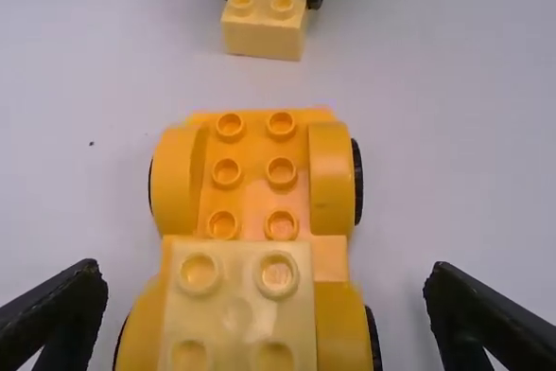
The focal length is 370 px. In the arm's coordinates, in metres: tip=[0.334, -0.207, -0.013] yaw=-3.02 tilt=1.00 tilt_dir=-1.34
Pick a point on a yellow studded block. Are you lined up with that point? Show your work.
Yellow studded block: at (265, 13)
Spot straight below the gripper: (263, 281)
Offset right in the picture ≈ 0.001 m
Offset up in the picture ≈ 0.101 m
Picture right, in the arm's axes = (cos(yaw), sin(yaw)) = (cos(-3.02), sin(-3.02)) = (-0.993, -0.121)
Picture up, in the arm's axes = (-sin(yaw), cos(yaw)) = (0.121, -0.993)
Move = offset right × picture right + offset up × picture up = 0.001 × (-0.993, -0.121) + 0.101 × (0.121, -0.993) = (0.011, -0.100) m
New position = tip + move = (0.334, -0.207) + (0.011, -0.100) = (0.345, -0.307) m
Length of the move = √(0.011² + (-0.100)²) = 0.101 m
Lined up (within 0.02 m)? 0.101 ≥ 0.02, so no
